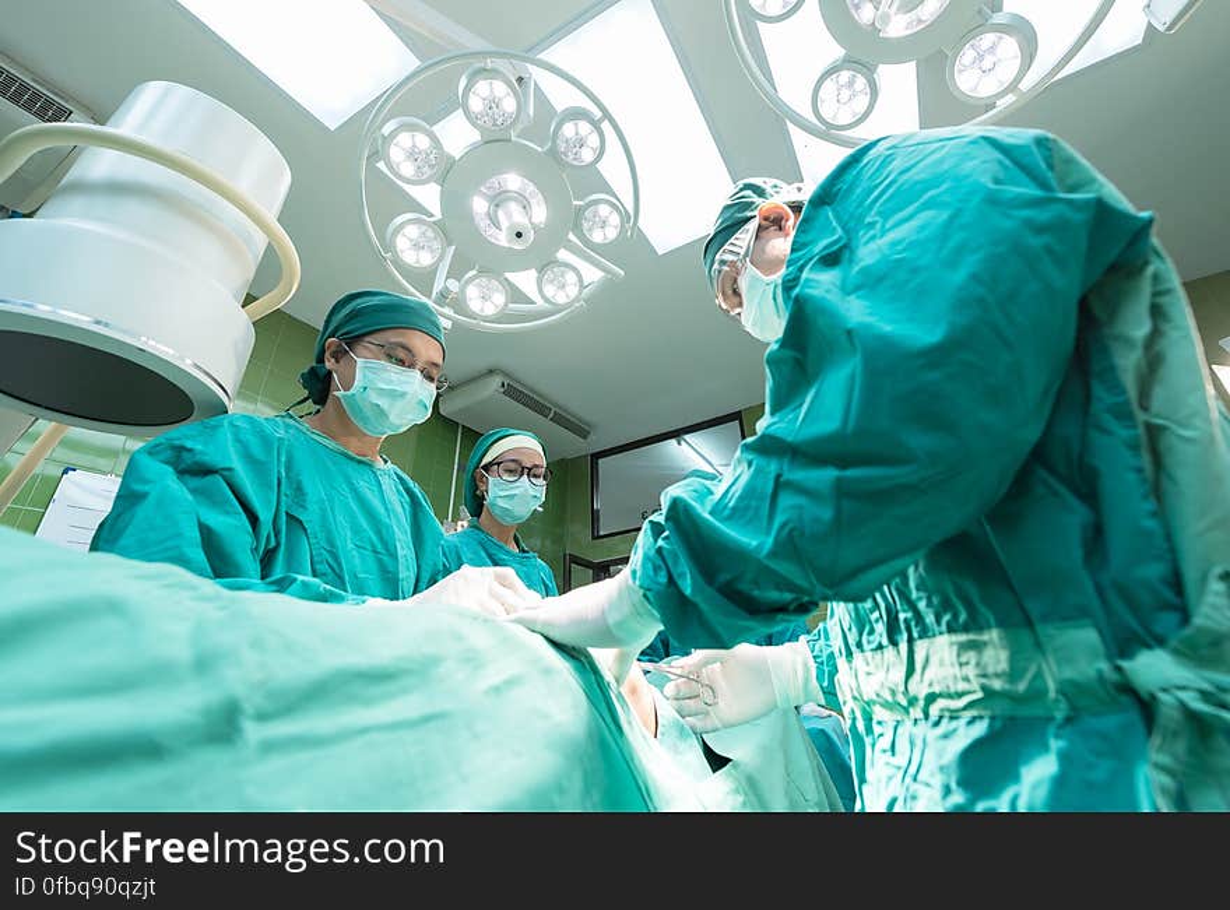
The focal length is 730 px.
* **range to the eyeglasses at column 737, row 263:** 104.0 cm.
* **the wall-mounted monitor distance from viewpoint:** 402.2 cm.
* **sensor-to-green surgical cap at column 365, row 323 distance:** 136.1 cm.
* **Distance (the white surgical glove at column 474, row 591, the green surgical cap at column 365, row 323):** 67.9 cm.
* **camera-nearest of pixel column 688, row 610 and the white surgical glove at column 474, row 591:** Pixel column 688, row 610.
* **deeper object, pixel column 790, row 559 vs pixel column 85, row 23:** Pixel column 85, row 23.
